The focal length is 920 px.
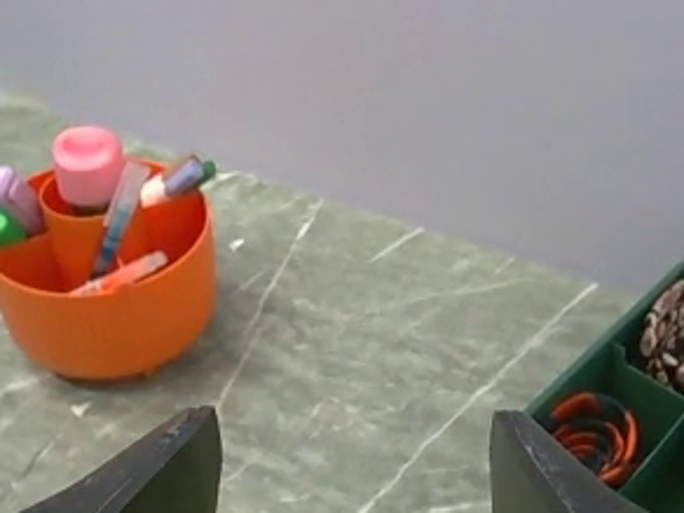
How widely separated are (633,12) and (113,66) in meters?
0.465

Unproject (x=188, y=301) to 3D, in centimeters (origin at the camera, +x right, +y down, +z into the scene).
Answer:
(-10.0, 3.0, 61.0)

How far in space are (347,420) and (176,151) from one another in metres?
0.362

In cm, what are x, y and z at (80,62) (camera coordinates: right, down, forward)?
(-23.9, -17.7, 86.6)

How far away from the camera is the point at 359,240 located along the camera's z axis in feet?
2.494

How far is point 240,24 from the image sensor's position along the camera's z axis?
758 mm

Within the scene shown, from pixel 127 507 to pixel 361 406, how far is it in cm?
52.6

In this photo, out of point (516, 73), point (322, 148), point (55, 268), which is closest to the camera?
point (55, 268)

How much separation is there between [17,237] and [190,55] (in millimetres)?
270

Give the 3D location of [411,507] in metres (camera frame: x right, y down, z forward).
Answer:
(0.042, 0.154, 0.557)

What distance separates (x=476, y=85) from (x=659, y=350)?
0.242 m

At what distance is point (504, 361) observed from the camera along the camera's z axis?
2.142 feet

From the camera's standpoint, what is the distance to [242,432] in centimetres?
60.2

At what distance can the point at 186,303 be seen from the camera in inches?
23.97

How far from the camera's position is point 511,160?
706 millimetres

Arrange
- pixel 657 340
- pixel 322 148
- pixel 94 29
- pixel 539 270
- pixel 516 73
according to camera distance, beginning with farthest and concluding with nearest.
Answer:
1. pixel 94 29
2. pixel 322 148
3. pixel 539 270
4. pixel 516 73
5. pixel 657 340

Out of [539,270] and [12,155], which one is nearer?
[539,270]

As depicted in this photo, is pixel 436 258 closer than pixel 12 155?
Yes

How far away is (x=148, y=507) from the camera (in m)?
0.107

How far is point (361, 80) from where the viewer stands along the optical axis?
0.733 m

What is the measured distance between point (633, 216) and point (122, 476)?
0.623m

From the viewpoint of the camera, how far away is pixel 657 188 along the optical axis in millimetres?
662

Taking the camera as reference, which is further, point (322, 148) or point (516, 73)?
point (322, 148)
